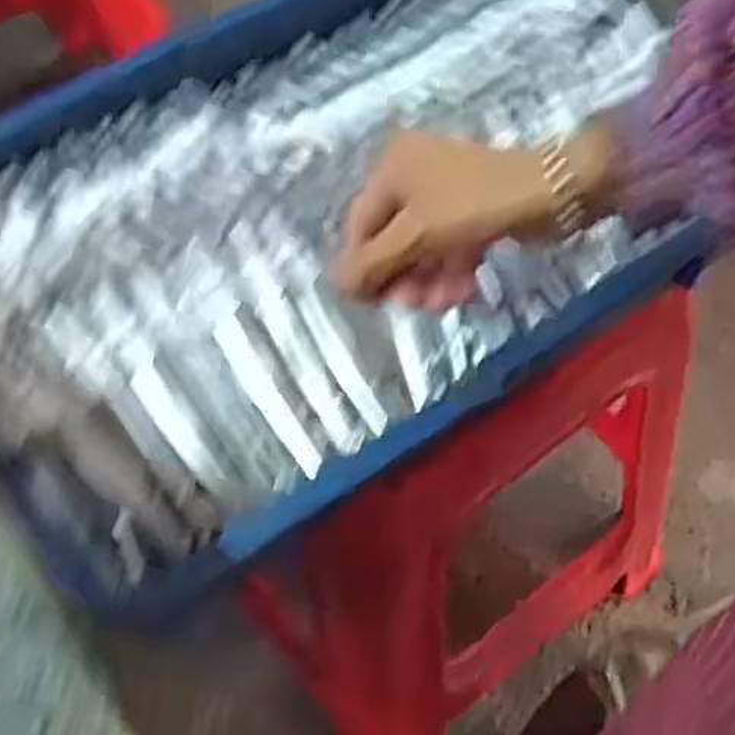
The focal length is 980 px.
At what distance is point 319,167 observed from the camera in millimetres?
502

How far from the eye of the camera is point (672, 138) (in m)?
0.372

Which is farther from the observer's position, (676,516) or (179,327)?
(676,516)

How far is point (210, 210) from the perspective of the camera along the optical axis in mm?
476

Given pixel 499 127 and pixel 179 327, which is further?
pixel 499 127

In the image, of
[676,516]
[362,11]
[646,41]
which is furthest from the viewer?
[676,516]

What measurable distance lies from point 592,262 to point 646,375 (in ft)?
0.345

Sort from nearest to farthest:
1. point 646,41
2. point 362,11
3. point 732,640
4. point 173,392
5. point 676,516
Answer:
point 732,640 → point 173,392 → point 646,41 → point 362,11 → point 676,516

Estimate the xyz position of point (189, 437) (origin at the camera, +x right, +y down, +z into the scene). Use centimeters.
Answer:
(-7.9, 3.2, 44.3)

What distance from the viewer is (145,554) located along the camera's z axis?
0.428 m

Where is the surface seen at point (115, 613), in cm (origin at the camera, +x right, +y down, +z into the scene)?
(-10.7, 10.5, 42.1)

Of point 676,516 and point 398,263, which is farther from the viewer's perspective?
point 676,516

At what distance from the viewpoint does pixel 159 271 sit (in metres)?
0.471

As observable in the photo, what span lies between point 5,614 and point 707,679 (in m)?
0.264

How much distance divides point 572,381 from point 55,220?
0.916 ft

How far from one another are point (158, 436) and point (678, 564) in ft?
2.192

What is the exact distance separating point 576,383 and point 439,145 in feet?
0.612

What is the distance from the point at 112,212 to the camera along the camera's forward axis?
46.0 centimetres

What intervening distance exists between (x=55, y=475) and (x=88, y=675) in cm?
15.8

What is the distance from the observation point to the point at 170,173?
46.7 cm

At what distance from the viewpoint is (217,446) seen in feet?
1.458

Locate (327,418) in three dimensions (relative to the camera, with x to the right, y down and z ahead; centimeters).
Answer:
(-1.8, 2.4, 46.4)

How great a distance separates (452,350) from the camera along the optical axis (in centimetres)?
49.6
